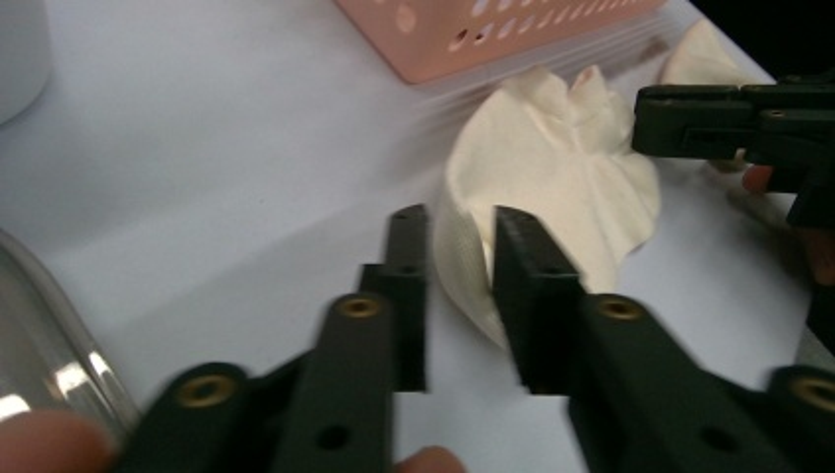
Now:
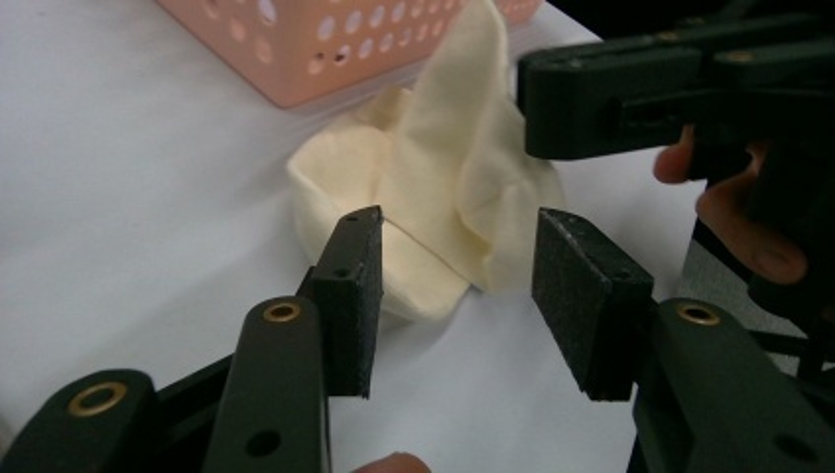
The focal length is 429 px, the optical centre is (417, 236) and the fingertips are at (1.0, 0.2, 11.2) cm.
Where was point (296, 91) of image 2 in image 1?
[428, 68]
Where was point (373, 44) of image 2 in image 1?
[515, 24]
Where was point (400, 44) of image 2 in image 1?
[538, 26]
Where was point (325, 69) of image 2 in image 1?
[463, 47]
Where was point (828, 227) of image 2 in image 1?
out of view
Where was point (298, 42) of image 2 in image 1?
[450, 16]
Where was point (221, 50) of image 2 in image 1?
[353, 10]
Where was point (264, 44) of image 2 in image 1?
[409, 12]
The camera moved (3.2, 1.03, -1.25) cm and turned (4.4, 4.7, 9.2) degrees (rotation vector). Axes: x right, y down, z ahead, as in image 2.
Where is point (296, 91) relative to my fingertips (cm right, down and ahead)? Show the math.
In image 1: (428, 68)
Lens distortion: small
Corrected for the turn = (428, 68) rotated by (-4.4, -4.7, -9.2) degrees = (369, 107)
Shift in x = 369 - 296 = 73 px
Pixels from centre = 369 - 417 = -48 px
Depth = (focal length × move right - pixels from centre × move ahead) / shift = (429 × 3.2 - (-48) × (-1.25)) / 73 = (1372.8 - 60) / 73 = 1312.8 / 73 = 18.0 cm
Right of the camera = (x - centre x) × depth / focal length = (296 - 417) × 18.0 / 429 = -5.1 cm
Down from the camera = (y - centre y) × depth / focal length = (91 - 236) × 18.0 / 429 = -6.1 cm
From the fingertips = (right, down, depth) - fingertips = (-5.1, -6.1, 18.0) - (1.0, 0.2, 11.2) = (-6.1, -6.3, 6.8) cm
Is that point where the fingertips would close? no
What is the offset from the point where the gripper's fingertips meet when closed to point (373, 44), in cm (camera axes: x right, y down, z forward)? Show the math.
In image 1: (515, 24)
Lens distortion: small
Corrected for the turn = (515, 24) rotated by (-4.4, -4.7, -9.2) degrees = (445, 56)
Shift in x = 445 - 373 = 72 px
Pixels from centre = 445 - 417 = 28 px
Depth = (focal length × move right - pixels from centre × move ahead) / shift = (429 × 3.2 - 28 × (-1.25)) / 72 = (1372.8 - (-35)) / 72 = 1407.8 / 72 = 19.6 cm
Right of the camera = (x - centre x) × depth / focal length = (373 - 417) × 19.6 / 429 = -2.0 cm
Down from the camera = (y - centre y) × depth / focal length = (44 - 236) × 19.6 / 429 = -8.8 cm
From the fingertips = (right, down, depth) - fingertips = (-2.0, -8.8, 19.6) - (1.0, 0.2, 11.2) = (-3.0, -9.0, 8.4) cm
Is that point where the fingertips would close? no
